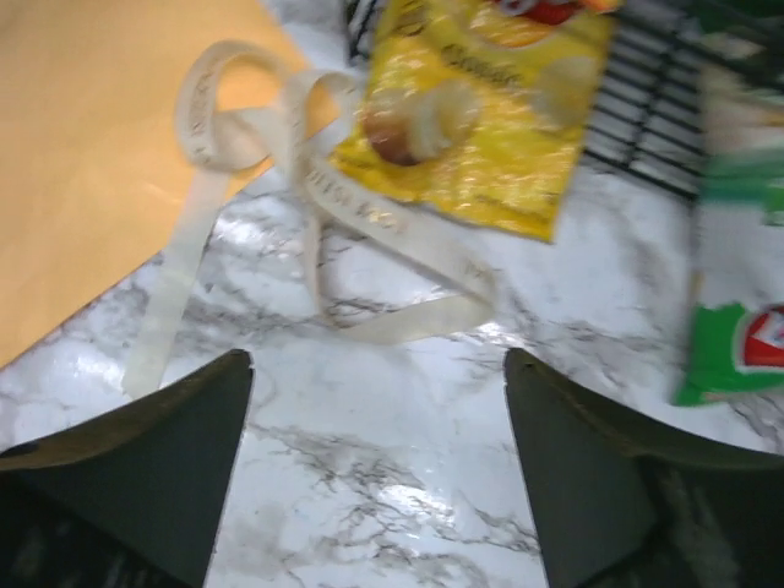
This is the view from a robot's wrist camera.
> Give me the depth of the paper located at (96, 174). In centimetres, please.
Around 33.7 centimeters.
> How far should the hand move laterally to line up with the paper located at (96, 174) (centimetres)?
Estimate: 20.4 centimeters to the left.
